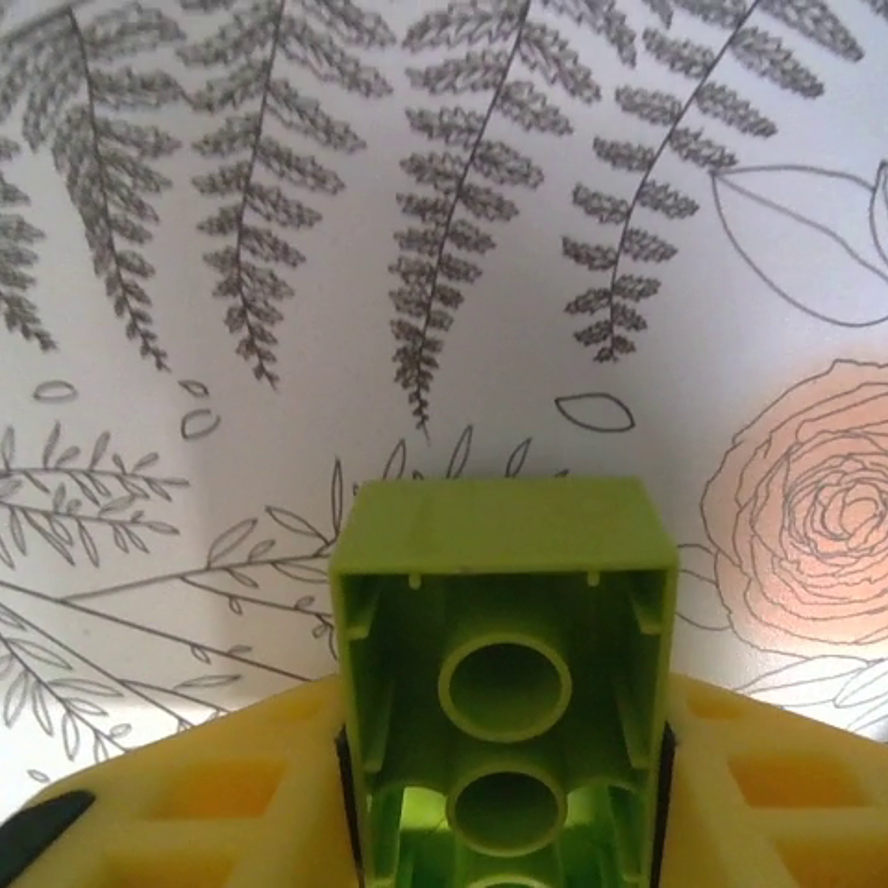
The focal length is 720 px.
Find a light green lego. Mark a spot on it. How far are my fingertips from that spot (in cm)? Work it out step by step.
Where the fingertips would meet: at (504, 708), depth ≈ 9.4 cm
Light green lego: at (504, 605), depth ≈ 7.3 cm
Ahead = object depth - fingertip depth = 7.3 - 9.4 = -2.1 cm
Right of the fingertips ≈ 0.0 cm
Down from the fingertips ≈ -1.8 cm
Straight-line distance = √(ahead² + right² + down²) = √((-2.1)² + 0.0² + (-1.8)²) = 2.8 cm
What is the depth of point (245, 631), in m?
0.094
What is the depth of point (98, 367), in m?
0.082
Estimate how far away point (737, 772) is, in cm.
6.6
